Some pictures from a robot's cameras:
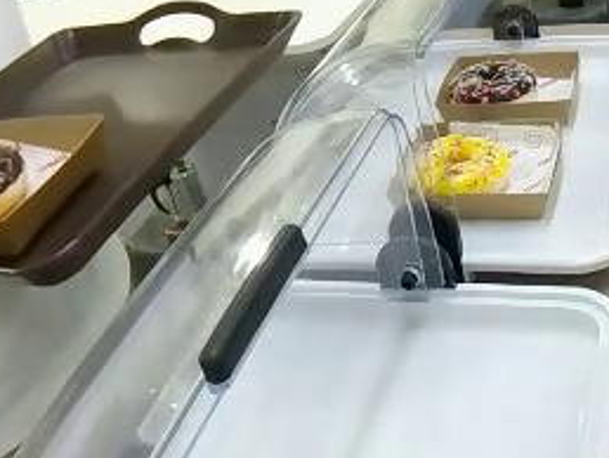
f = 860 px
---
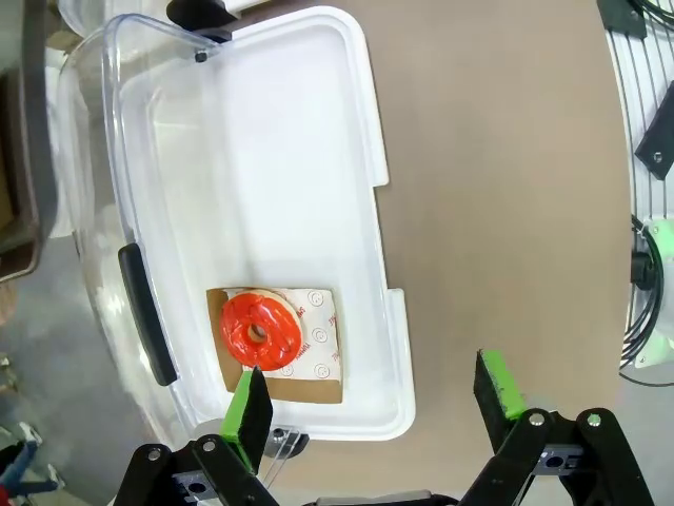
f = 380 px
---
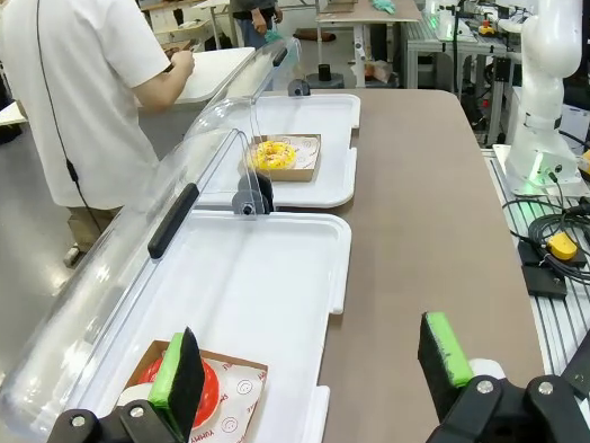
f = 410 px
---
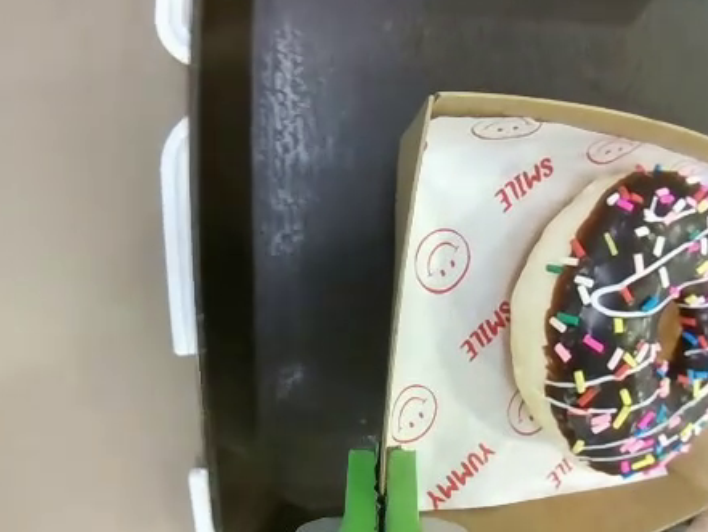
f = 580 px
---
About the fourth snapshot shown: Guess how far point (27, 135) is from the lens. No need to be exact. 40 centimeters.
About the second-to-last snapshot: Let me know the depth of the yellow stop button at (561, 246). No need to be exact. 68 centimeters.
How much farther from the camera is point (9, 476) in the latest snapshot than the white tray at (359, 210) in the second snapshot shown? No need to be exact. 8 centimeters.
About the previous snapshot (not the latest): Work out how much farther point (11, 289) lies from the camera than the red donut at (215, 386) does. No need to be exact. 142 centimeters.
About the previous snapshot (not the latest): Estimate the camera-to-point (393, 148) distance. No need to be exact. 80 centimeters.
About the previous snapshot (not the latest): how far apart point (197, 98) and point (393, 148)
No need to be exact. 67 centimeters.
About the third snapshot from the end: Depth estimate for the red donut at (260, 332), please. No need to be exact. 40 centimeters.
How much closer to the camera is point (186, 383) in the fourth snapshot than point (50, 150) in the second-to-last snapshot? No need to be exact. 42 centimeters.
